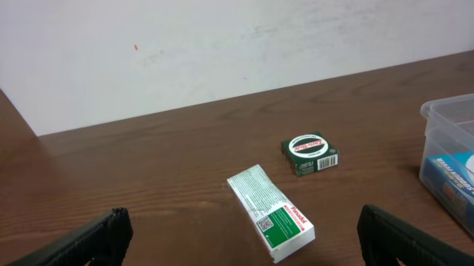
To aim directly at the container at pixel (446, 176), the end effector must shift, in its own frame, down.
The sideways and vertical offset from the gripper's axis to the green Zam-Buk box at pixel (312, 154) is 4.0 in to the right and 4.0 in down.
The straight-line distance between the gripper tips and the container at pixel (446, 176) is 10.3 in.
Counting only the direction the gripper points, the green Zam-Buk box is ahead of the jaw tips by 8.6 in.
